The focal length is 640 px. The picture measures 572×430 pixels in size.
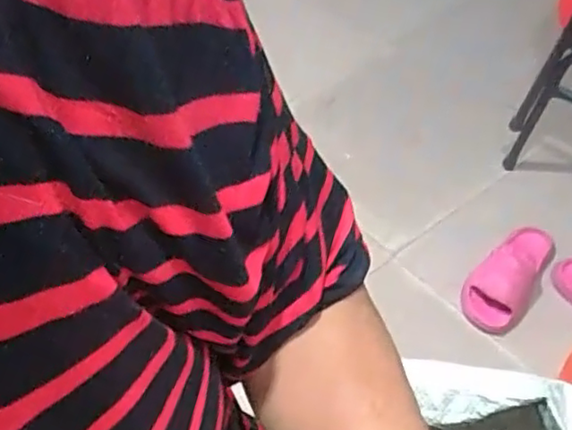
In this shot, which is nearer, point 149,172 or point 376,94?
point 149,172

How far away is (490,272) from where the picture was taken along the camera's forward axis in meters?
1.086

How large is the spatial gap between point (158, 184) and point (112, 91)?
32 millimetres

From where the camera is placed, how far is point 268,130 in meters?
0.229

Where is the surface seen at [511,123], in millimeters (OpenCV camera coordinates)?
(454, -185, 1300)

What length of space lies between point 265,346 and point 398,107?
1.212 m

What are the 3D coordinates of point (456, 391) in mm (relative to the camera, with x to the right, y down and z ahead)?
(142, 146, 535)

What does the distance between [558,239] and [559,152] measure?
25.9 centimetres

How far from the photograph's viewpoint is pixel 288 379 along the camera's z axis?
12.23 inches

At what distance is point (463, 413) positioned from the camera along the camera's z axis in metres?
0.527

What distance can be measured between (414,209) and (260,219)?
3.918 feet

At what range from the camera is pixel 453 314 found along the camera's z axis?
105.7cm

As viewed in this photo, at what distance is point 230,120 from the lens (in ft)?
0.701

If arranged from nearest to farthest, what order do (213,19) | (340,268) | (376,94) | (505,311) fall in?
(213,19) < (340,268) < (505,311) < (376,94)

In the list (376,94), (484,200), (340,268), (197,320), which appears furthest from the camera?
(376,94)

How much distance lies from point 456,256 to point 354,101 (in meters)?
0.423

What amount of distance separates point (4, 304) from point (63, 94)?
5.7 centimetres

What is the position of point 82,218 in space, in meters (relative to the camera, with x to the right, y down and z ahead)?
(-0.057, 0.001, 0.177)

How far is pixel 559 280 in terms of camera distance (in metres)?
1.112

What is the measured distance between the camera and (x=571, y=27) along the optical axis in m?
1.134

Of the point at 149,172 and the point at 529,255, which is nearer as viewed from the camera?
the point at 149,172

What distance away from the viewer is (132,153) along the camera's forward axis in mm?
180
